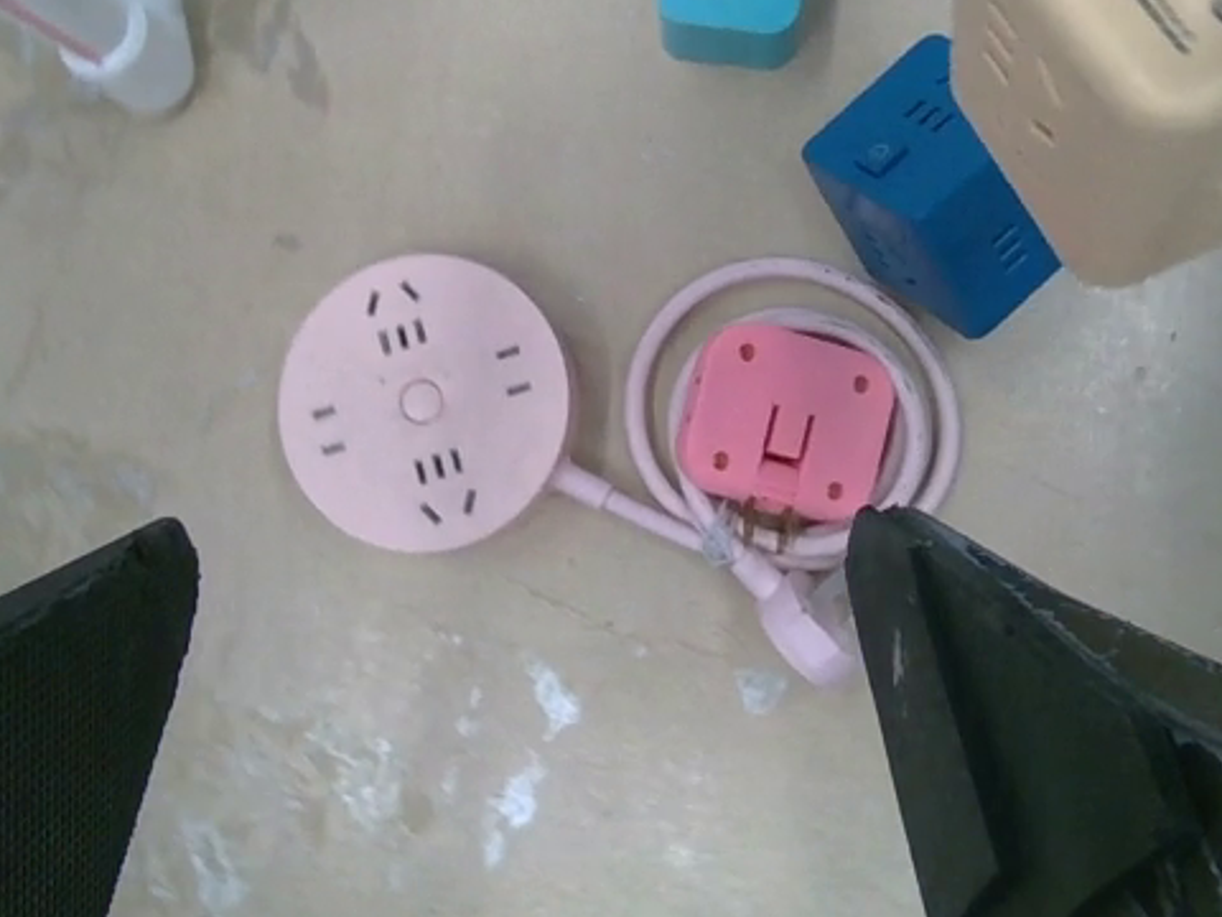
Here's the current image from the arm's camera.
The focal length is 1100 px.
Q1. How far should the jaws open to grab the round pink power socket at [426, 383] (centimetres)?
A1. 9.8 cm

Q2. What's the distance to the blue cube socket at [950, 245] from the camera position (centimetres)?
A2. 31.1 cm

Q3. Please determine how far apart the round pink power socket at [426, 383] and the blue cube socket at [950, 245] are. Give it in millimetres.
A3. 172 mm

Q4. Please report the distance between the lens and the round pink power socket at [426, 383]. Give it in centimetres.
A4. 36.6 cm

